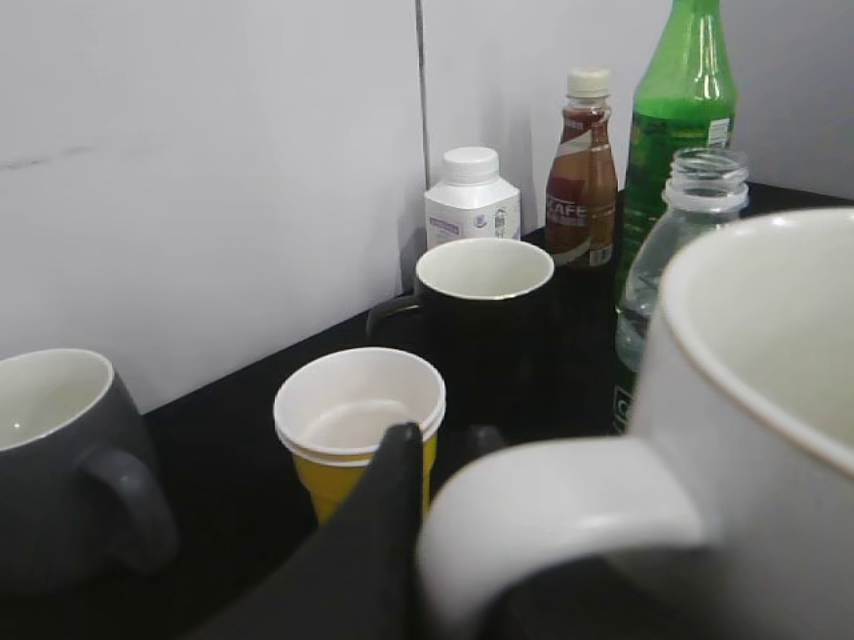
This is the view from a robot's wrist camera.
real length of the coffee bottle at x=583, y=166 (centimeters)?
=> 13.8 centimeters
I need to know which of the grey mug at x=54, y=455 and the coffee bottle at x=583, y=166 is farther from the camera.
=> the coffee bottle
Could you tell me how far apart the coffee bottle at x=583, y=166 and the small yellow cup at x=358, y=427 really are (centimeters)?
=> 28.6 centimeters
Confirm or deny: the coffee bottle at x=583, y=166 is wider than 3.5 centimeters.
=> yes
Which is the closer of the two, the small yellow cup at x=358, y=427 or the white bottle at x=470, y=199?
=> the small yellow cup
